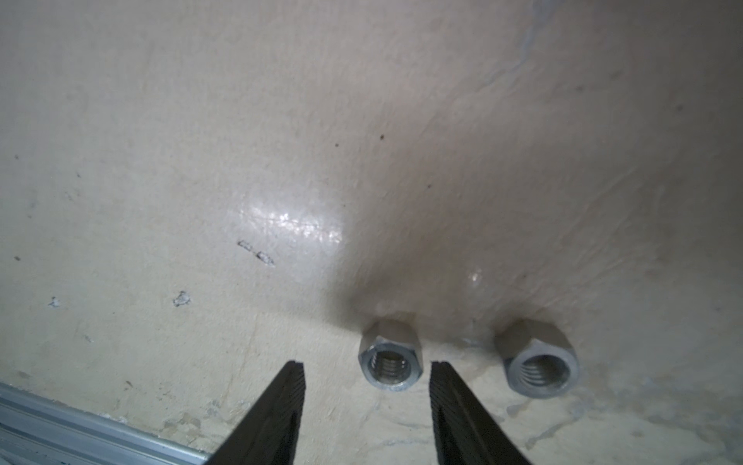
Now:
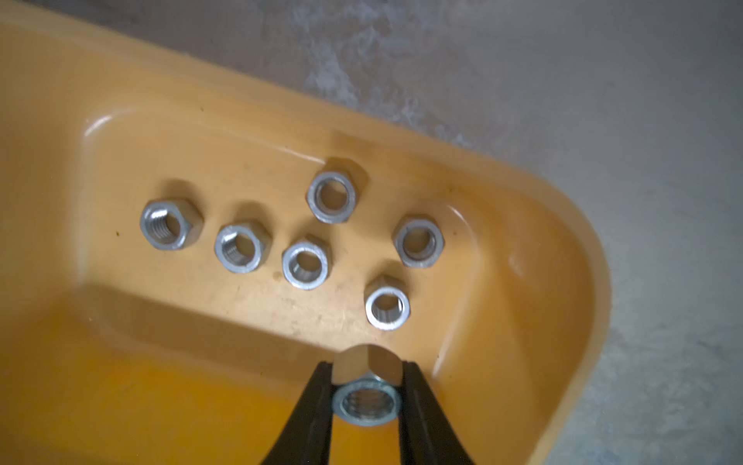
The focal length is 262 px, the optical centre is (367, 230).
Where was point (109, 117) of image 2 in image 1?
out of view
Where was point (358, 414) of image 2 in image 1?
moved
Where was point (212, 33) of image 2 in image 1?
out of view
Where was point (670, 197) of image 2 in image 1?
out of view
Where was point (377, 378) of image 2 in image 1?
moved
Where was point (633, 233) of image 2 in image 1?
out of view
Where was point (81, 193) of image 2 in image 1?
out of view
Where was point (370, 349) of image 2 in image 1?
moved
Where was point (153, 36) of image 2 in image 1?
out of view
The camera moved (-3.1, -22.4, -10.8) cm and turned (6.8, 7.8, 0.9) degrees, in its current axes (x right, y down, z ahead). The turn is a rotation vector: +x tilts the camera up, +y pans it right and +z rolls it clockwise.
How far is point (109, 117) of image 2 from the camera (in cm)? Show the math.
In image 1: out of view, so can't triangulate
Depth by eye ≈ 13.2 cm
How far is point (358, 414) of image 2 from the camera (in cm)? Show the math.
In image 1: it moved, so can't triangulate
Depth by eye ≈ 8.7 cm
